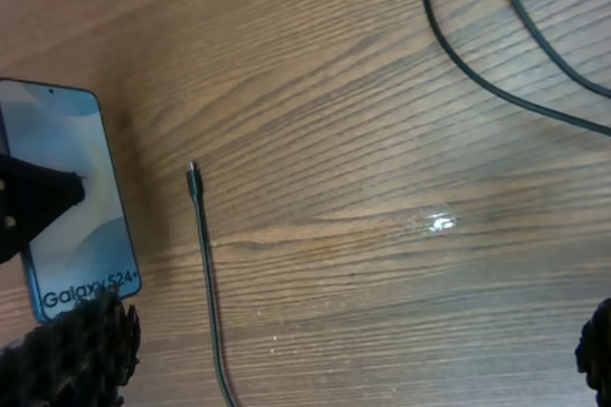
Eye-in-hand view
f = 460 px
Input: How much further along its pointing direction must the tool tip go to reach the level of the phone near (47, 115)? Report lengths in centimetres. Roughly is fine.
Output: Around 22 cm to go.
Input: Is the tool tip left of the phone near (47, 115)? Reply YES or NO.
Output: NO
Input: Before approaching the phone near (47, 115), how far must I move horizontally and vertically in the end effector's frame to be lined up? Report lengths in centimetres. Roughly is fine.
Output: Go 22 cm to the left and 4 cm down.
